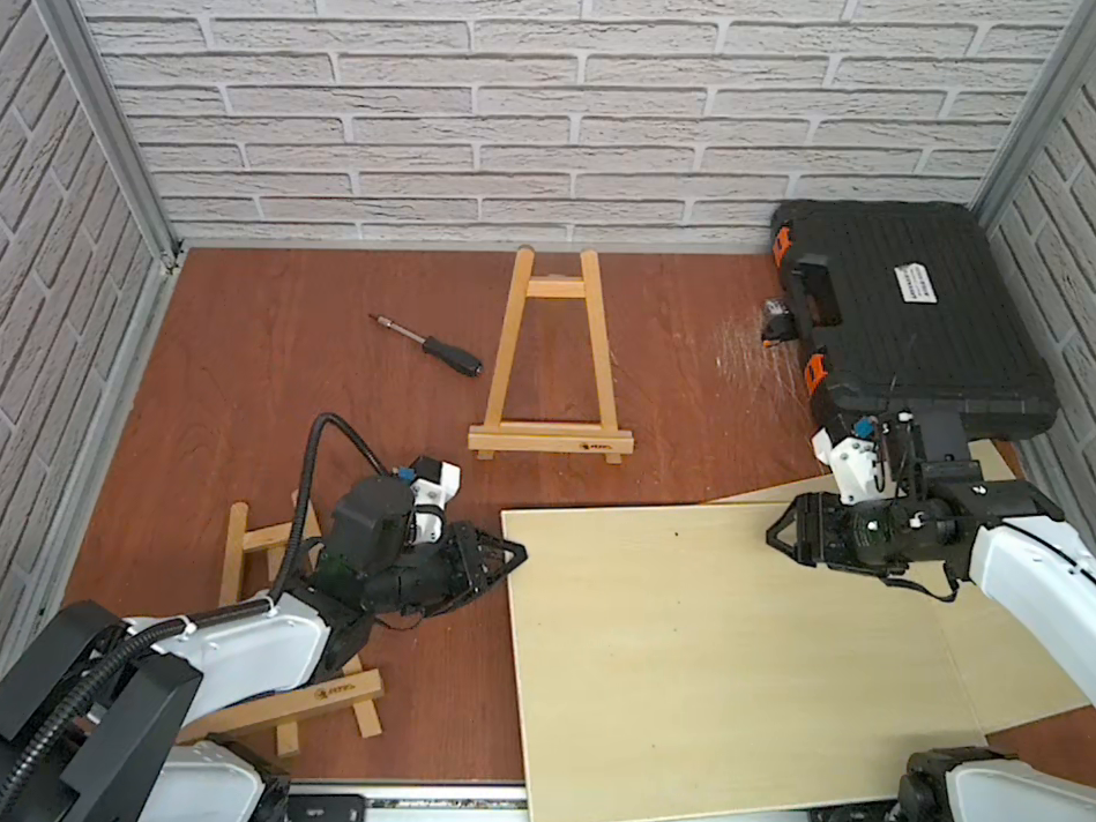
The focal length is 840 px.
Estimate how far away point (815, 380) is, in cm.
102.6
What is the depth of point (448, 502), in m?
0.83
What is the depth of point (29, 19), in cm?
92.1
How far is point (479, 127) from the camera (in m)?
1.12
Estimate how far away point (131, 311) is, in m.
1.19
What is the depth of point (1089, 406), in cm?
99.8
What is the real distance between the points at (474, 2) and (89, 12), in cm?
45.2
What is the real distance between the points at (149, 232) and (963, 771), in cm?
115.8
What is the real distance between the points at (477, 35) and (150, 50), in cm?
40.0
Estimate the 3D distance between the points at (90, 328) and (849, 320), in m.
0.97
